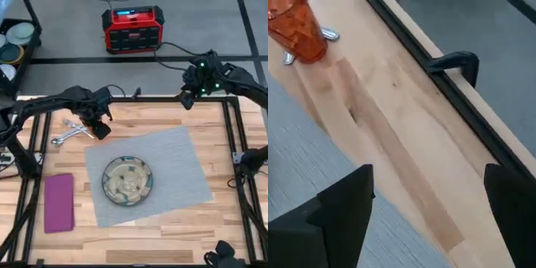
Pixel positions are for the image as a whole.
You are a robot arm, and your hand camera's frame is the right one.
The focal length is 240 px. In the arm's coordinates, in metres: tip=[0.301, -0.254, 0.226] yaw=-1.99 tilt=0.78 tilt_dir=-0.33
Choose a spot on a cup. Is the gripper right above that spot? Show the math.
Cup: at (292, 30)
Spot straight below the gripper: (433, 220)
Error right in the picture ≈ -0.206 m
Error up in the picture ≈ 0.270 m
Picture right, in the arm's axes = (cos(yaw), sin(yaw)) = (cos(-1.99), sin(-1.99)) = (-0.407, -0.913)
Picture up, in the arm's axes = (-sin(yaw), cos(yaw)) = (0.913, -0.407)
Move = error right · picture right + error up · picture up = -0.206 · (-0.407, -0.913) + 0.270 · (0.913, -0.407) = (0.330, 0.078) m
Goal = tip + move = (0.301, -0.254) + (0.330, 0.078) = (0.631, -0.176) m
Length of the move = √(0.330² + 0.078²) = 0.339 m
Lined up (within 0.02 m)? 0.339 ≥ 0.02, so no
